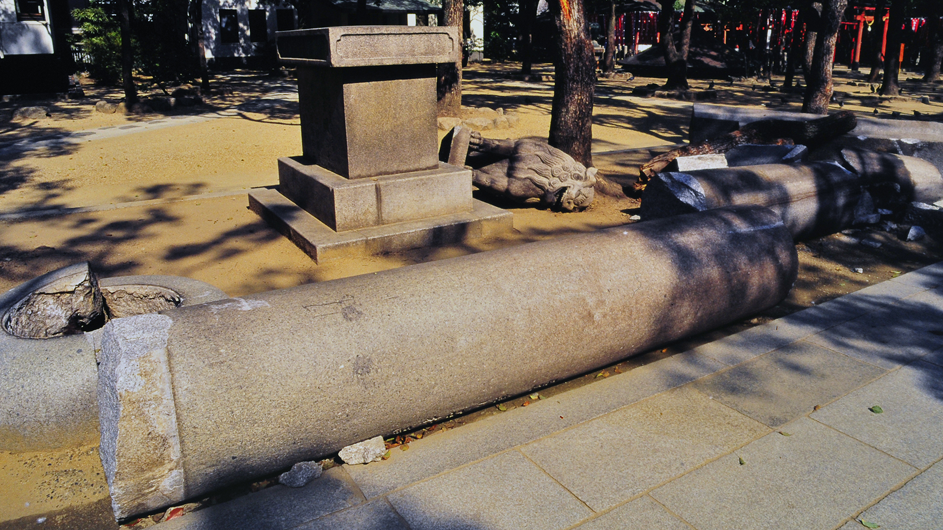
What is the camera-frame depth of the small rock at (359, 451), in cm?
281.1
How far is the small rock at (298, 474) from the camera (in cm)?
266.6
